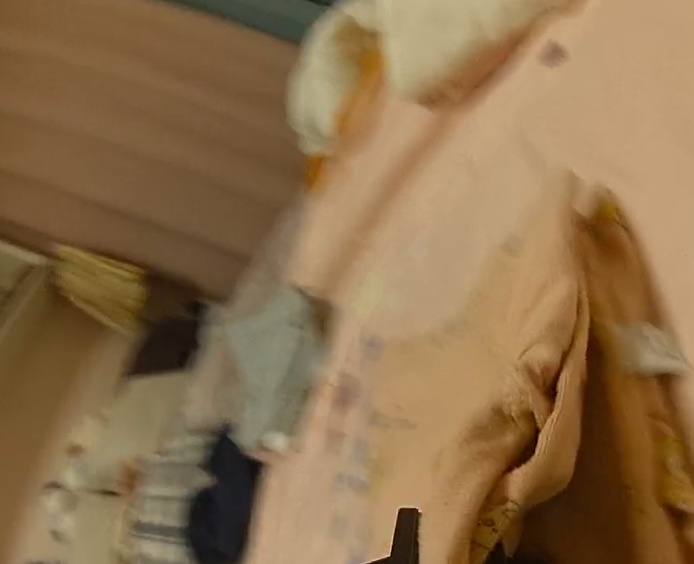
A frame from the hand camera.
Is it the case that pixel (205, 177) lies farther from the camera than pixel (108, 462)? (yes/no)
yes
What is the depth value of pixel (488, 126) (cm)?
42.1 centimetres
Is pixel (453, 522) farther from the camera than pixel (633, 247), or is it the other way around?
pixel (633, 247)
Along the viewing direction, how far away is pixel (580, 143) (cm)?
25.5 centimetres
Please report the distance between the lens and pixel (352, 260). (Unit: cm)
73.4 centimetres
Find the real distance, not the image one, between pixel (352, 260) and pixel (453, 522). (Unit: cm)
65.3 centimetres
